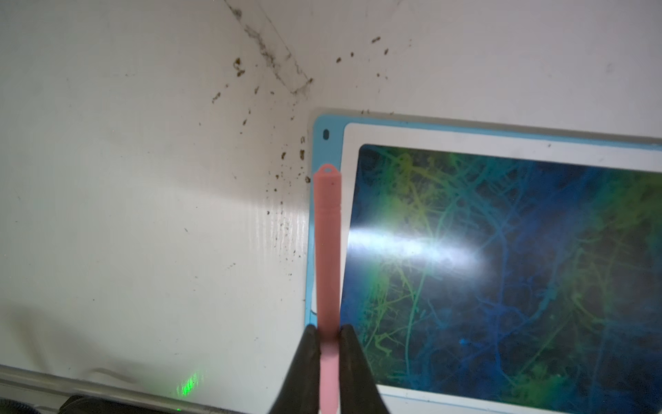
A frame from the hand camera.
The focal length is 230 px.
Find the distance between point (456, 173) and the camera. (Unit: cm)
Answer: 11.9
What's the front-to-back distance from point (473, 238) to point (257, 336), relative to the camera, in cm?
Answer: 4.7
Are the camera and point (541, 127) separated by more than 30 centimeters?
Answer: no
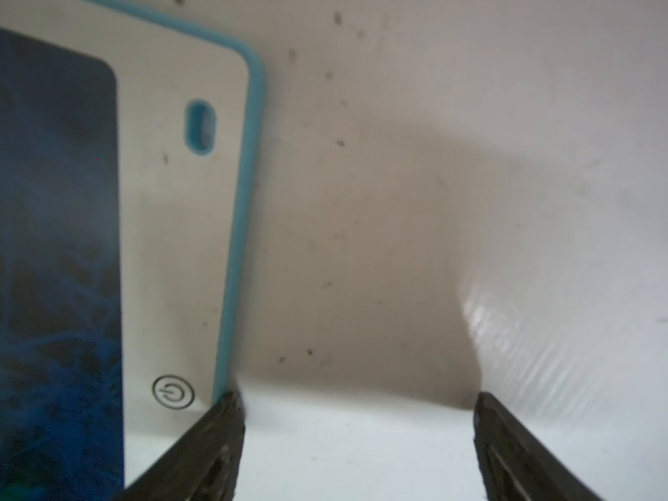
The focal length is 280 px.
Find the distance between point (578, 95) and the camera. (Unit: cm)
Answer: 5.9
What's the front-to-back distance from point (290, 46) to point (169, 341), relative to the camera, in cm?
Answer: 2.9
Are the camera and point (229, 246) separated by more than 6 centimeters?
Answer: yes
